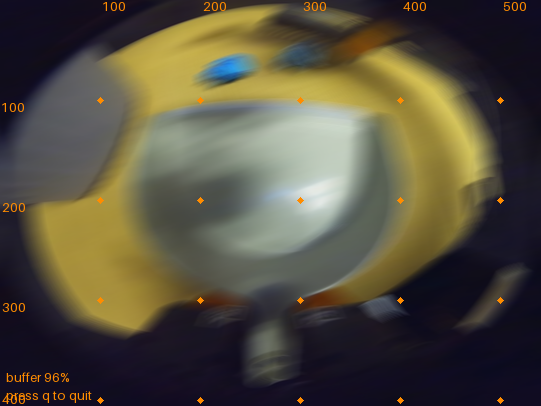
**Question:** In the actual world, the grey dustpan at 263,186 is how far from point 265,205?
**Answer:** 17 millimeters

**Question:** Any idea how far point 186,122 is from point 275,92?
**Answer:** 92 millimeters

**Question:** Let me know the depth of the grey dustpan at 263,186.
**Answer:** 137 millimeters

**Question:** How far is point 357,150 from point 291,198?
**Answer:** 76 millimeters

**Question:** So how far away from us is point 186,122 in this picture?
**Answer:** 128 millimeters

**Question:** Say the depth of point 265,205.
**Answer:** 137 millimeters

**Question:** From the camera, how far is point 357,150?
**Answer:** 137 millimeters

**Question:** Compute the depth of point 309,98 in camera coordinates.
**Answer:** 150 millimeters

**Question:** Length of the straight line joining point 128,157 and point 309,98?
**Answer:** 197 millimeters

